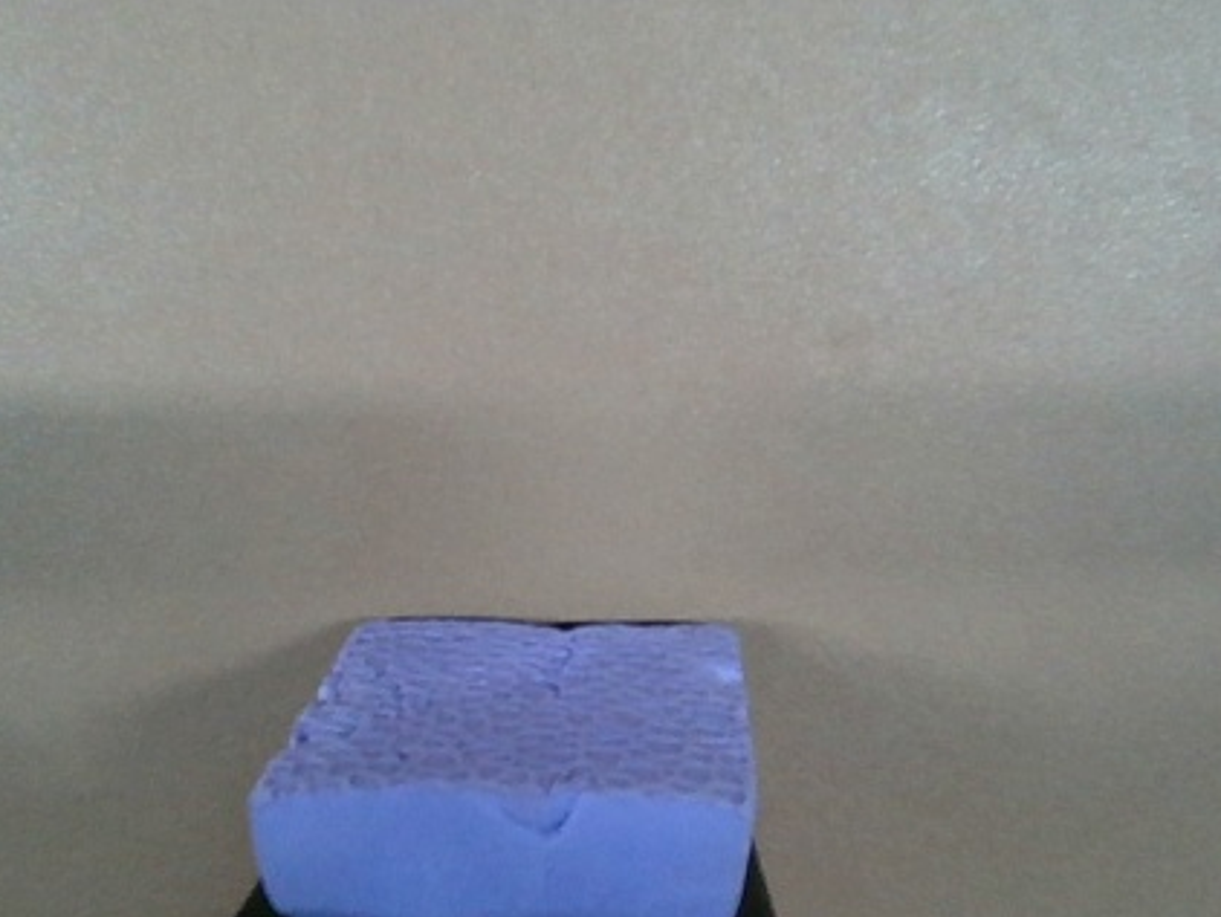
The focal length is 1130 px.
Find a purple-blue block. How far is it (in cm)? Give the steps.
Pixel: (501, 814)
Endpoints: (273, 898), (736, 898)
Apparent size = 736 - 273 = 463 px
True size ~ 5.3 cm
Distance = focal length * true size / apparent size = 1130 * 5.3 / 463 = 12.9 cm
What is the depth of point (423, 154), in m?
0.168
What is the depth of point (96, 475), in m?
0.174
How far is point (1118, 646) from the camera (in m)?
0.183
